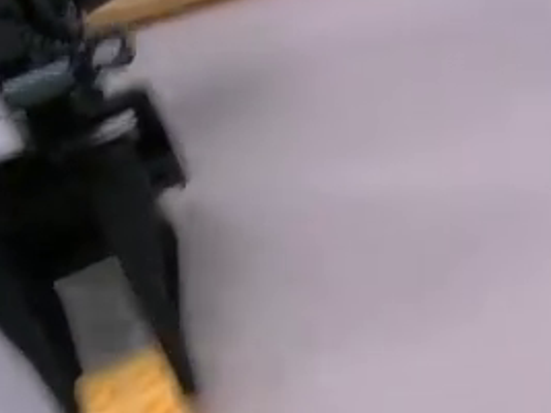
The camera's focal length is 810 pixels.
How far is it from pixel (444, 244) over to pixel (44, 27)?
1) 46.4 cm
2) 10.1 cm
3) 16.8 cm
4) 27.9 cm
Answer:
3
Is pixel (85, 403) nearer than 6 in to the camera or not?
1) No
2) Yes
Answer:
1
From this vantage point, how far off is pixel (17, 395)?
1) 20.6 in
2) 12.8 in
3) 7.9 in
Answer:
2
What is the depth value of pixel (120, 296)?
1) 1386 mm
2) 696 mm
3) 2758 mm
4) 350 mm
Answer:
4
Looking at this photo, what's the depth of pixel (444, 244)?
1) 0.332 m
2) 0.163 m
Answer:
1
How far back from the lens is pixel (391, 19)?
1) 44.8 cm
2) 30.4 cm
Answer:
1
